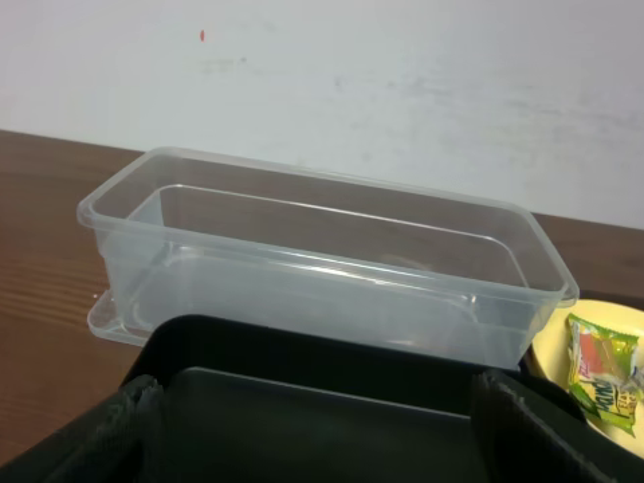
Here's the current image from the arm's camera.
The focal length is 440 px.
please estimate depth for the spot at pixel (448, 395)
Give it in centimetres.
The camera is 29.8 cm from the spot at pixel (448, 395).
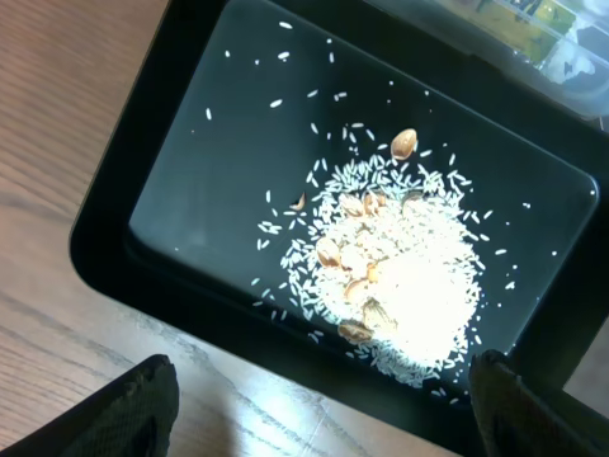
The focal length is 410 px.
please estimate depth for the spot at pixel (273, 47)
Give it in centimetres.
The camera is 23.3 cm from the spot at pixel (273, 47).
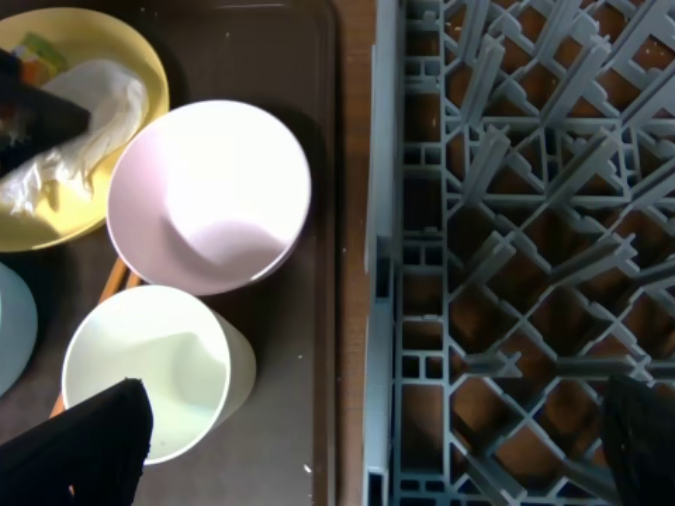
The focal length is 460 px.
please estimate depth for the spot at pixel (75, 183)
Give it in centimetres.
The camera is 31.7 cm from the spot at pixel (75, 183).
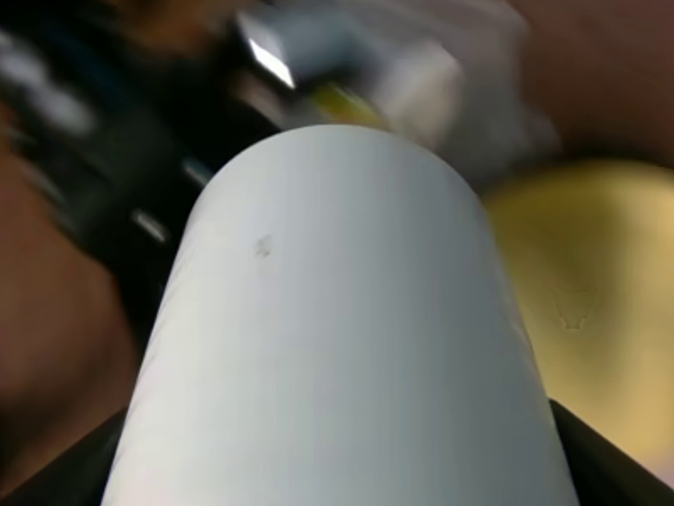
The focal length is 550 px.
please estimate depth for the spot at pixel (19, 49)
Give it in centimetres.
The camera is 20.3 cm from the spot at pixel (19, 49).
